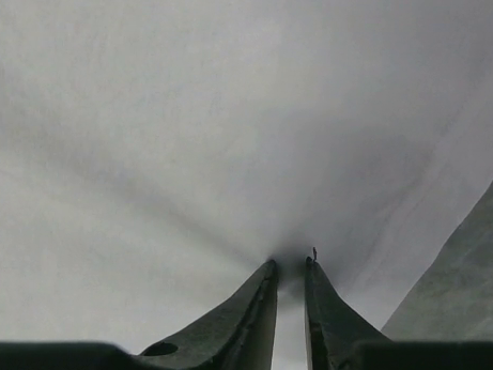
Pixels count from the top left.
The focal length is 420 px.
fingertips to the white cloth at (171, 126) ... 6.3 centimeters
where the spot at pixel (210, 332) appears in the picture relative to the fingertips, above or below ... below
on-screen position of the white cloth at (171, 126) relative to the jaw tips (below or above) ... above
